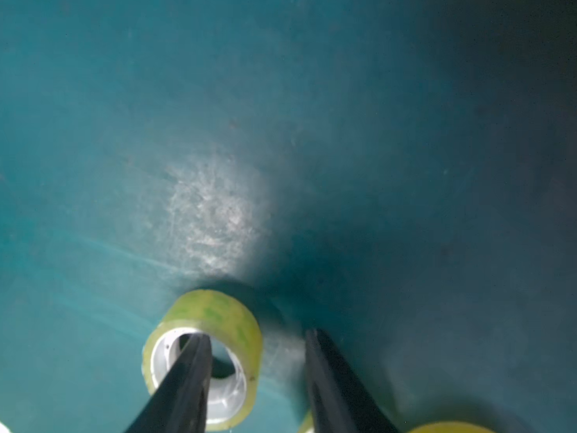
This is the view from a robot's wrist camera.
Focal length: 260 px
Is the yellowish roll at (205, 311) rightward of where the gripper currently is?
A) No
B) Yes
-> A
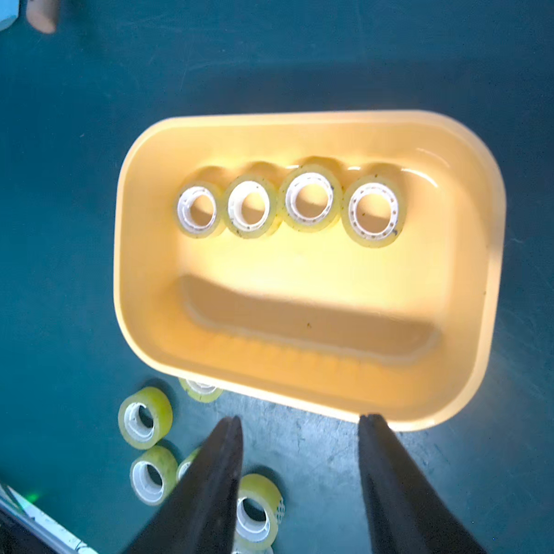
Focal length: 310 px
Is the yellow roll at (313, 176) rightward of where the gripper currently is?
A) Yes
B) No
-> A
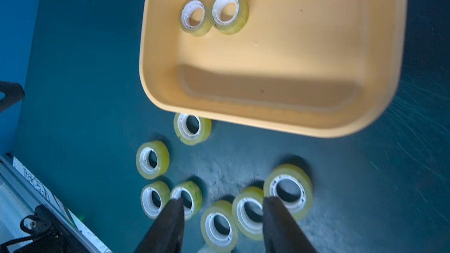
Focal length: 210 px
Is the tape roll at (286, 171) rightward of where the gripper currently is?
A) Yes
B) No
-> A
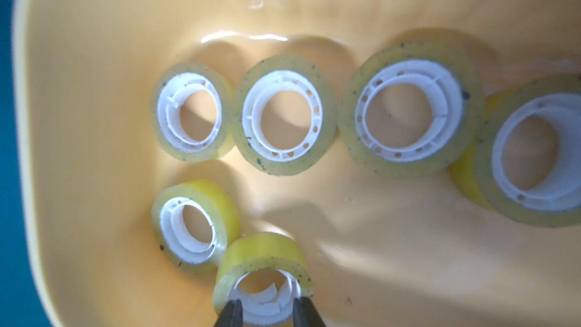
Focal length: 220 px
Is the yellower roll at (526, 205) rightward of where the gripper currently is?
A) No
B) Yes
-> B
